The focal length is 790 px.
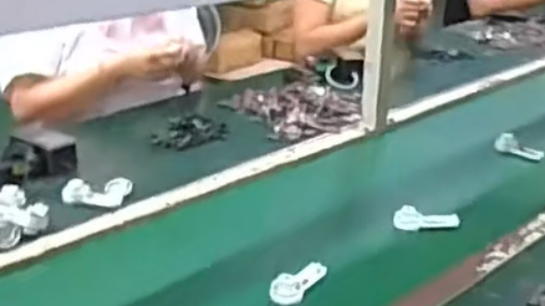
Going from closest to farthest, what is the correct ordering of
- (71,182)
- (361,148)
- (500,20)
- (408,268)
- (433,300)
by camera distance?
(433,300) → (408,268) → (71,182) → (361,148) → (500,20)

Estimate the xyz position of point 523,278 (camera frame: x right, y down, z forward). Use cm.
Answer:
(31.3, 15.6, 97.5)

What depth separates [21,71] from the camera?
1.547 metres

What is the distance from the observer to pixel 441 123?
5.018 ft

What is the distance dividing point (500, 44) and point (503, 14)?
1.007 ft

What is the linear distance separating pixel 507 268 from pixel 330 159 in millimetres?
459

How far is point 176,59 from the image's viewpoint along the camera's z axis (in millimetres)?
1533

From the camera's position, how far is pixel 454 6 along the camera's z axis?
8.772 ft

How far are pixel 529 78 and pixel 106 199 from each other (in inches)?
44.00

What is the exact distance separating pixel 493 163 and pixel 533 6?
1.160 m

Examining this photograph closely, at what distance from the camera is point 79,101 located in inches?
62.45

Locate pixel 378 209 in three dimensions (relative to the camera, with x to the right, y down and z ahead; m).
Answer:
(0.160, 0.085, 1.190)

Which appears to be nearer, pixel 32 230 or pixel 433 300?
pixel 433 300

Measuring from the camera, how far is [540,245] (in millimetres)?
1072

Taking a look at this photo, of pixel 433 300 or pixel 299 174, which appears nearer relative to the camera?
pixel 433 300

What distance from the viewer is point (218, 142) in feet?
4.629

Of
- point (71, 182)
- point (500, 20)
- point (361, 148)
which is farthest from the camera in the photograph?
point (500, 20)

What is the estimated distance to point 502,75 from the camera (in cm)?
184.8

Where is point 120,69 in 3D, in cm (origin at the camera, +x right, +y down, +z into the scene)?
(-28.3, -15.6, 149.1)

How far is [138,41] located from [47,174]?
0.494 meters

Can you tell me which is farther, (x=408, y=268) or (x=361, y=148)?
(x=361, y=148)

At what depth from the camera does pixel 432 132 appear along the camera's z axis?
1.491 metres

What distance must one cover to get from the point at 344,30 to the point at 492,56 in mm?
383
